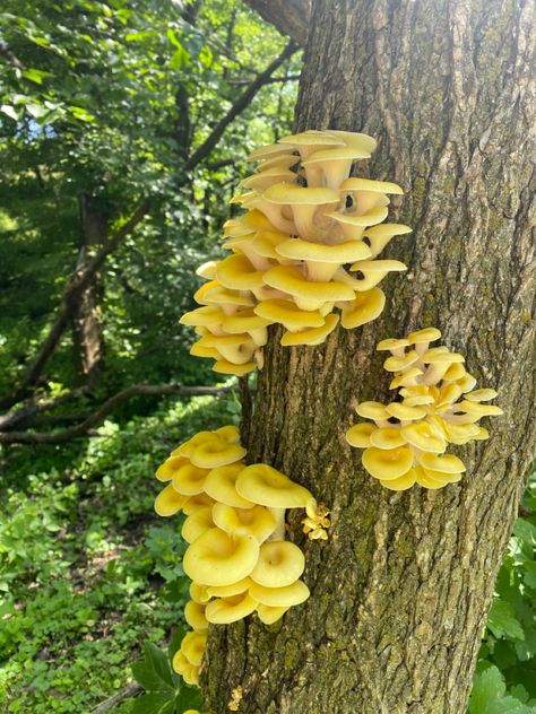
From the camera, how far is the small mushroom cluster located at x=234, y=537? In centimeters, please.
About 43 cm.
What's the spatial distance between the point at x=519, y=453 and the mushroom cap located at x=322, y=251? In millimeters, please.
225 mm or so.
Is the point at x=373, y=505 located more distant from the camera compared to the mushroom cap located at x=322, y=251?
yes
